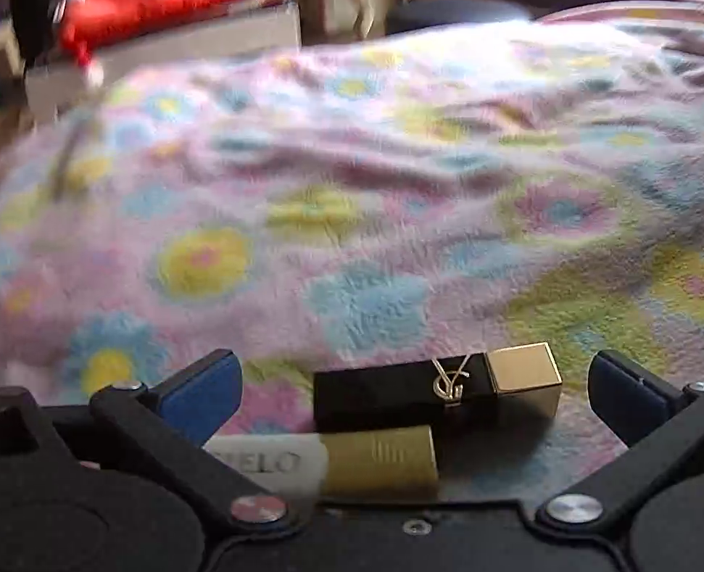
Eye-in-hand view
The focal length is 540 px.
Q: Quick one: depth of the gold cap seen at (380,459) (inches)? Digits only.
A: 6.0
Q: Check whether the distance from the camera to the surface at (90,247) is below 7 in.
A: no
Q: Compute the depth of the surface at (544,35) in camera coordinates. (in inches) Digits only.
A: 25.1
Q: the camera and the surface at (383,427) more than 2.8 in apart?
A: yes
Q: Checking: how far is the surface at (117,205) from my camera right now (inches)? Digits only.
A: 12.8
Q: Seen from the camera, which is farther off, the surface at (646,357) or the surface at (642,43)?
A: surface at (642,43)
